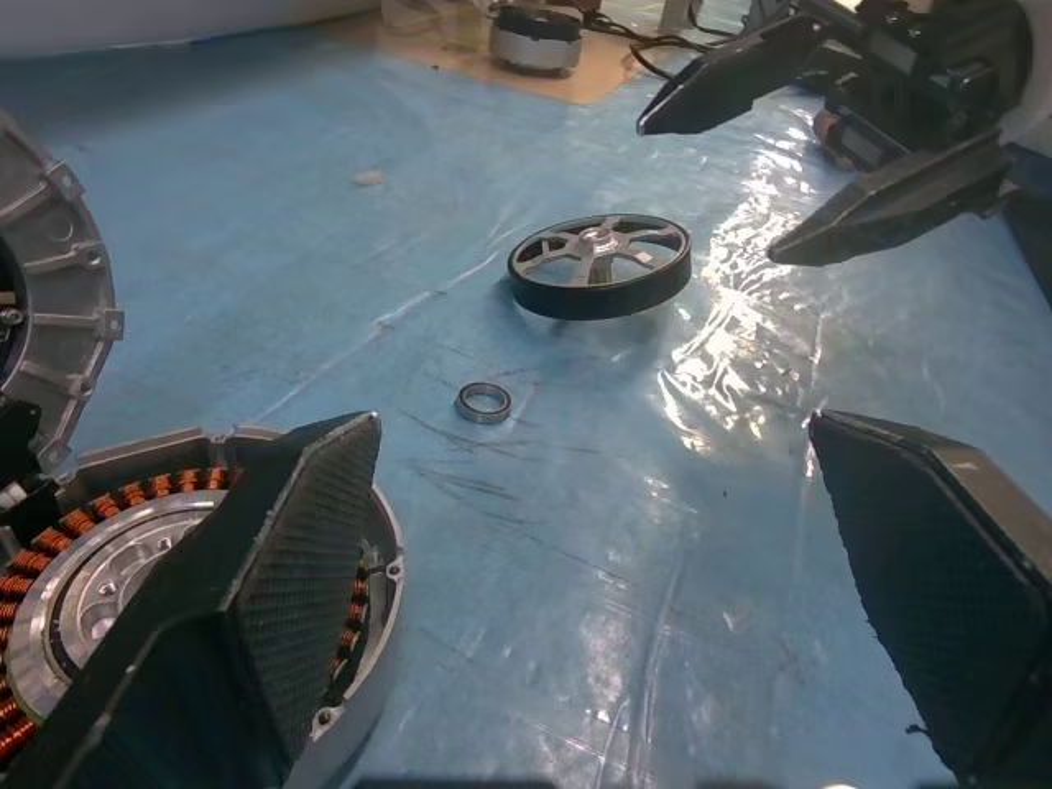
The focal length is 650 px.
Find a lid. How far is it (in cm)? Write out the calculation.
Location: (59, 319)
Opposite edges: (61, 163), (61, 459)
Size in pixels = 459 - 163 = 296 px
Real size: about 6.7 cm
Depth = focal length * real size / size in pixels = 650 * 6.7 / 296 = 14.7 cm
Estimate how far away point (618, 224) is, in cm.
31.0
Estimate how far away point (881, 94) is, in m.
0.219
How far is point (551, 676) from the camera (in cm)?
16.0
